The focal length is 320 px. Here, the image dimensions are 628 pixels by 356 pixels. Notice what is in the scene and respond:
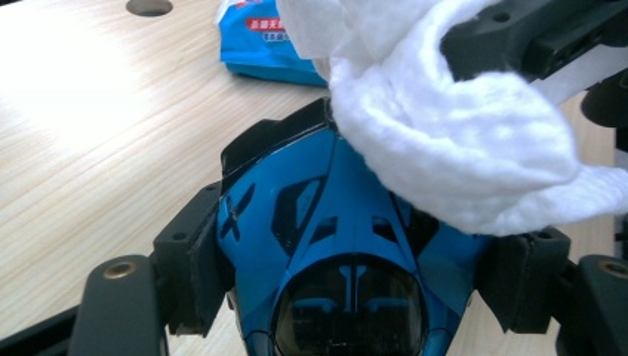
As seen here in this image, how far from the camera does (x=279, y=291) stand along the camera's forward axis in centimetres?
7.3

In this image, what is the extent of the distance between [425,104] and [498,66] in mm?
17

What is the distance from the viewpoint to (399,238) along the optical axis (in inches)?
2.74

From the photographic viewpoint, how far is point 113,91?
278 millimetres

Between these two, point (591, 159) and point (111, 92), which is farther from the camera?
point (591, 159)

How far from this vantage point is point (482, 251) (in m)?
0.076

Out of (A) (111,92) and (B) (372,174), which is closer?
(B) (372,174)

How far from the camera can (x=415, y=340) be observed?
75 millimetres

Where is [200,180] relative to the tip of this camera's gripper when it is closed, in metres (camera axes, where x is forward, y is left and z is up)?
(0.124, 0.093, 0.006)

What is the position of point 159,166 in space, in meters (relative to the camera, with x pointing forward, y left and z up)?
(0.239, 0.116, 0.009)

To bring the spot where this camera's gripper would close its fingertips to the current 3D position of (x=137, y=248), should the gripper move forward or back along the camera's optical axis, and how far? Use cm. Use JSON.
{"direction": "forward", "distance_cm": 8.6}

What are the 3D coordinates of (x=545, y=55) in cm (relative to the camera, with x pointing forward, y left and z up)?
(6.7, -4.9, 2.6)

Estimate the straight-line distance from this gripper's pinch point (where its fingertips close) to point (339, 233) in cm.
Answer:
4.5

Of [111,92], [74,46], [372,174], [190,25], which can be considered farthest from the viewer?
[190,25]

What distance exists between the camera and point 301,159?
67 mm

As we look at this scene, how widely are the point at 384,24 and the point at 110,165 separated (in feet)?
0.772

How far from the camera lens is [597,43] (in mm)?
69

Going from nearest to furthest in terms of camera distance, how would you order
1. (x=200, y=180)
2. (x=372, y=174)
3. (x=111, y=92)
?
(x=372, y=174) < (x=200, y=180) < (x=111, y=92)

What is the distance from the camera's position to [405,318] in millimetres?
73

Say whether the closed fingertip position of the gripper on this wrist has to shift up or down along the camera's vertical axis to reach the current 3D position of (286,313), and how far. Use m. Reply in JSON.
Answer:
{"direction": "down", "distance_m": 0.024}

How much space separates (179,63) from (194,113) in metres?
0.075

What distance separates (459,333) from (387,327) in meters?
0.157

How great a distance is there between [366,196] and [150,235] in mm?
184

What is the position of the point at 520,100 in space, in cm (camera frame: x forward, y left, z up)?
(6.1, -4.0, 1.5)

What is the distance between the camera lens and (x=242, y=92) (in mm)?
302

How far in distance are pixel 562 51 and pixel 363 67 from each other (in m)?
0.042

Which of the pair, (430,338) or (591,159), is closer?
(430,338)
